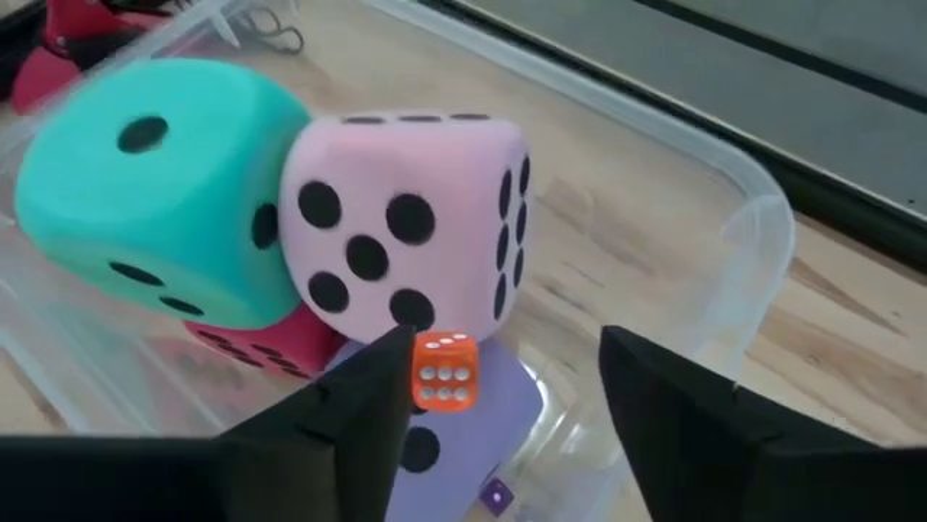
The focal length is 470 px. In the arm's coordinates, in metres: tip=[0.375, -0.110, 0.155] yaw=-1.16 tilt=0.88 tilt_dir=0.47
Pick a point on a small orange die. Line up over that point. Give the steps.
Small orange die: at (445, 357)
Going straight down, the gripper lands at: (508, 419)
Offset right in the picture ≈ -0.015 m
Offset up in the picture ≈ -0.004 m
Picture right, in the arm's axes = (cos(yaw), sin(yaw)) = (cos(-1.16), sin(-1.16)) = (0.399, -0.917)
Picture up, in the arm's axes = (-sin(yaw), cos(yaw)) = (0.917, 0.399)
Move = offset right × picture right + offset up × picture up = -0.015 × (0.399, -0.917) + (-0.004) × (0.917, 0.399) = (-0.010, 0.012) m
New position = tip + move = (0.375, -0.110) + (-0.010, 0.012) = (0.365, -0.098) m
Distance to move = √((-0.010)² + 0.012²) = 0.016 m
Lined up already (within 0.02 m)? 0.016 < 0.02, so yes
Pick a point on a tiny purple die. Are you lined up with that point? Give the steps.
Tiny purple die: at (497, 498)
Going straight down, the gripper lands at: (508, 419)
Offset right in the picture ≈ -0.006 m
Offset up in the picture ≈ -0.025 m
Picture right, in the arm's axes = (cos(yaw), sin(yaw)) = (cos(-1.16), sin(-1.16)) = (0.399, -0.917)
Picture up, in the arm's axes = (-sin(yaw), cos(yaw)) = (0.917, 0.399)
Move = offset right × picture right + offset up × picture up = -0.006 × (0.399, -0.917) + (-0.025) × (0.917, 0.399) = (-0.025, -0.004) m
New position = tip + move = (0.375, -0.110) + (-0.025, -0.004) = (0.350, -0.114) m
Distance to move = √((-0.025)² + (-0.004)²) = 0.025 m
Lined up (within 0.02 m)? 0.025 ≥ 0.02, so no
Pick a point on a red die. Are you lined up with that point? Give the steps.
Red die: at (291, 348)
Going straight down, the gripper lands at: (508, 419)
Offset right in the picture ≈ -0.099 m
Offset up in the picture ≈ 0.036 m
Picture right, in the arm's axes = (cos(yaw), sin(yaw)) = (cos(-1.16), sin(-1.16)) = (0.399, -0.917)
Picture up, in the arm's axes = (-sin(yaw), cos(yaw)) = (0.917, 0.399)
Move = offset right × picture right + offset up × picture up = -0.099 × (0.399, -0.917) + 0.036 × (0.917, 0.399) = (-0.006, 0.105) m
New position = tip + move = (0.375, -0.110) + (-0.006, 0.105) = (0.369, -0.005) m
Distance to move = √((-0.006)² + 0.105²) = 0.105 m
Lined up (within 0.02 m)? 0.105 ≥ 0.02, so no
